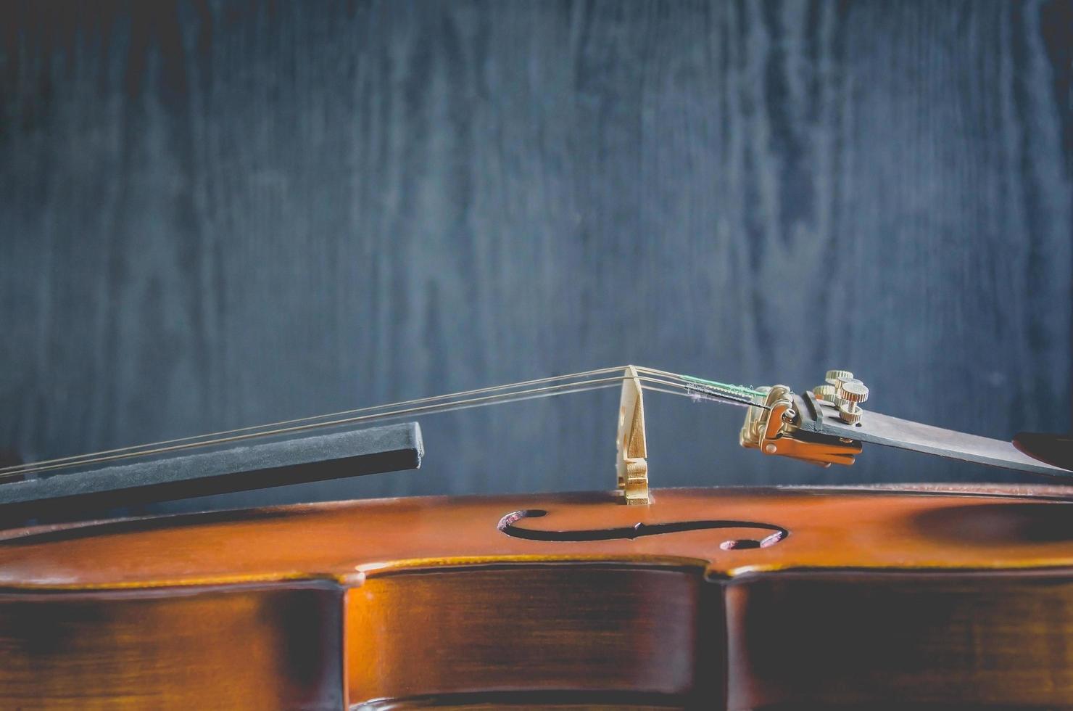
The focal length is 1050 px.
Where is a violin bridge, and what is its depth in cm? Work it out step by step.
Position in the image: (632, 442)
Opposite edges: (630, 366), (634, 505)
Apparent size = sqrt((634 - 630)**2 + (505 - 366)**2) = 139 px
Physical size ~ 3.5 cm
Depth = focal length * physical size / apparent size = 1050 * 3.5 / 139 = 26.4 cm
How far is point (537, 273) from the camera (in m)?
0.294
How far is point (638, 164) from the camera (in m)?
0.293
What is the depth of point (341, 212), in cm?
29.2
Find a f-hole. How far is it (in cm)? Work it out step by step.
Position in the image: (635, 531)
Opposite edges: (498, 527), (788, 535)
Apparent size = sqrt((788 - 498)**2 + (535 - 527)**2) = 290 px
Physical size ~ 6.3 cm
Depth = focal length * physical size / apparent size = 1050 * 6.3 / 290 = 22.8 cm
